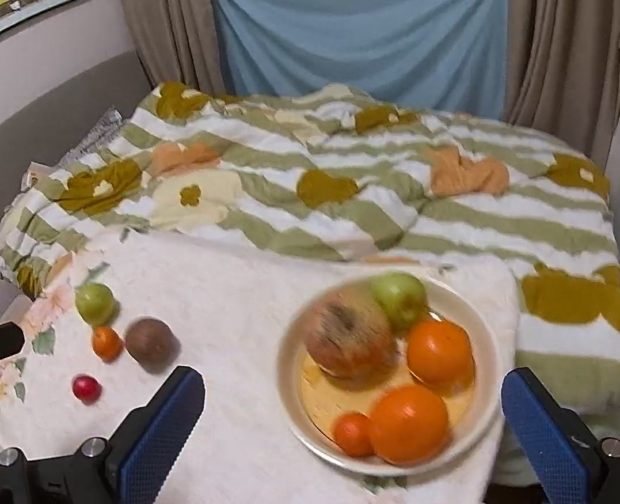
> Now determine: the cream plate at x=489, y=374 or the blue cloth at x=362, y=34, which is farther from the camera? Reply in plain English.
That would be the blue cloth.
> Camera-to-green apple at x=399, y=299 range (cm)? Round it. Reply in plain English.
The green apple at x=399, y=299 sits about 31 centimeters away.
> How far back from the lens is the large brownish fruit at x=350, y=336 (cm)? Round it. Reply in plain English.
Depth: 27 centimeters.
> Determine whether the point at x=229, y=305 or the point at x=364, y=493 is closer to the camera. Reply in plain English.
the point at x=364, y=493
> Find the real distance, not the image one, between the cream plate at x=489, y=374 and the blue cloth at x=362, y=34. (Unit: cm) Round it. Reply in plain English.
They're about 146 centimeters apart.
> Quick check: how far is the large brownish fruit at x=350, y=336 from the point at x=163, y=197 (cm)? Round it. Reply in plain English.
Around 81 centimeters, point to point.
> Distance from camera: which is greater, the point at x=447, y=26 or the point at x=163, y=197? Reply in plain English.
Probably the point at x=447, y=26.
